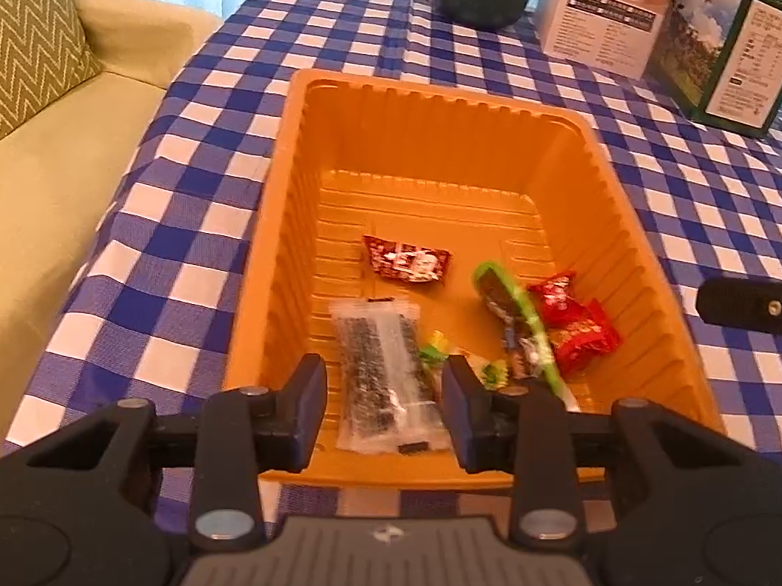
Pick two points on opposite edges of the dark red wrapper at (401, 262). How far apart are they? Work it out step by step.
Real size ≈ 4.6 cm
Edges: (367, 256), (446, 271)
Apparent size = sqrt((446 - 367)^2 + (271 - 256)^2) = 80 px
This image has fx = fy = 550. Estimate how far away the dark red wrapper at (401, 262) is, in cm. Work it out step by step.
Distance from the camera = focal length * real size / apparent size = 550 * 4.6 / 80 = 31.6 cm
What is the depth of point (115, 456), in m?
0.072
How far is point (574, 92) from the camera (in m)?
0.559
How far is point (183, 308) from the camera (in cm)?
28.6
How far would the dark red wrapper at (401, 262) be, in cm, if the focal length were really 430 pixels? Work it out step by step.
Distance from the camera = focal length * real size / apparent size = 430 * 4.6 / 80 = 24.7 cm
